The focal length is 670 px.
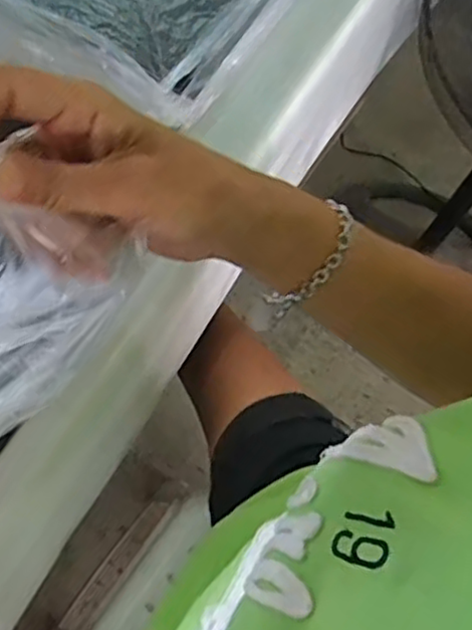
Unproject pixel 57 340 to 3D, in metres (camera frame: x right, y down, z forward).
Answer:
(-0.074, 0.010, 0.273)

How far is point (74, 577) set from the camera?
1.217m

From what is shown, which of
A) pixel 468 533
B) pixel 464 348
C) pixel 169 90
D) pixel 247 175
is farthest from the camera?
pixel 169 90

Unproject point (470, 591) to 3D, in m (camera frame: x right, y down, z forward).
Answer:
(0.067, 0.080, 0.227)

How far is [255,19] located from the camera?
511 millimetres

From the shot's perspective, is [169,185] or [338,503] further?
[338,503]

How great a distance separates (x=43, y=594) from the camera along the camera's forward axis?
3.918 feet

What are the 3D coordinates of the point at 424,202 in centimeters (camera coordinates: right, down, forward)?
(41.8, -26.3, 159.7)

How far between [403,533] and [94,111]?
0.604 ft

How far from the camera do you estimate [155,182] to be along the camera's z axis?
0.789 feet

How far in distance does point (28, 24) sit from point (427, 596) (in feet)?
1.429

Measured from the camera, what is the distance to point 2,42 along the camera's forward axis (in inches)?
18.94

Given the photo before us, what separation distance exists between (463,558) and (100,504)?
1084mm

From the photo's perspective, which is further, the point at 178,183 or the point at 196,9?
the point at 196,9

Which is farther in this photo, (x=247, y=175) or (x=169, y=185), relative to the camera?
(x=247, y=175)

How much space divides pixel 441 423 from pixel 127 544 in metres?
1.053

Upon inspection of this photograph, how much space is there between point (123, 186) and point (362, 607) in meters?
0.166

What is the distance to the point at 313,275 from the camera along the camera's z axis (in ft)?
1.057

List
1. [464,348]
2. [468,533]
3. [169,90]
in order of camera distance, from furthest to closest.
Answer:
[169,90]
[464,348]
[468,533]

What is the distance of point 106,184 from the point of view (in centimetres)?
23.4

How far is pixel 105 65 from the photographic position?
0.456m

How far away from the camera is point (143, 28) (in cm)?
47.5

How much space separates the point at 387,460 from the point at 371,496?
0.63 inches
